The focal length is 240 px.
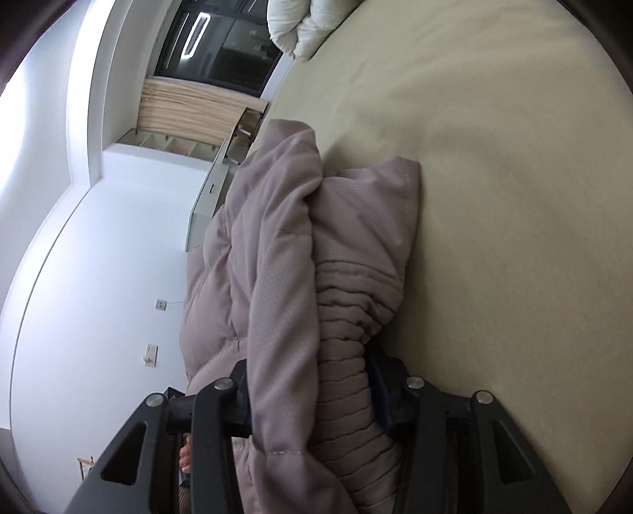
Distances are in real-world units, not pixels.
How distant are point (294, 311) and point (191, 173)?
275.7 cm

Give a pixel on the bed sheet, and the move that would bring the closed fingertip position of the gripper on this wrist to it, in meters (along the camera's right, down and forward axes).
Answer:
(514, 197), offset (0.061, -0.061, -0.074)

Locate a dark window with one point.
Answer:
(222,47)

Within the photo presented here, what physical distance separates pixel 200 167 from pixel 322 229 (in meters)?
2.764

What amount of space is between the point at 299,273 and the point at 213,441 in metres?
0.058

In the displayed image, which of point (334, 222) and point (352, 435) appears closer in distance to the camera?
point (352, 435)

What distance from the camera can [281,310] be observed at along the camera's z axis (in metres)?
0.074

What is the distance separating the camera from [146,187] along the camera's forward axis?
7.133 feet

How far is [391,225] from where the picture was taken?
0.091m

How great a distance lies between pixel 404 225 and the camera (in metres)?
0.092

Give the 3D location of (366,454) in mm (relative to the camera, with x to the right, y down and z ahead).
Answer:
(16, 60, 64)

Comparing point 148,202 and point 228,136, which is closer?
point 148,202

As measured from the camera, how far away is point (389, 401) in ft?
0.224

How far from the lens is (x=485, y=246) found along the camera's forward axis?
0.064 metres

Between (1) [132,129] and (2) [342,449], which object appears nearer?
(2) [342,449]

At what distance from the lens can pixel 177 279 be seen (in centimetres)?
190.4

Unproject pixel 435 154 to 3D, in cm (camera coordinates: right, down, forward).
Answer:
(5.1, -5.2, 8.7)

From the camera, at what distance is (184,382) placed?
148.6 centimetres

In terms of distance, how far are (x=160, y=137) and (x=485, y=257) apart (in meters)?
3.522
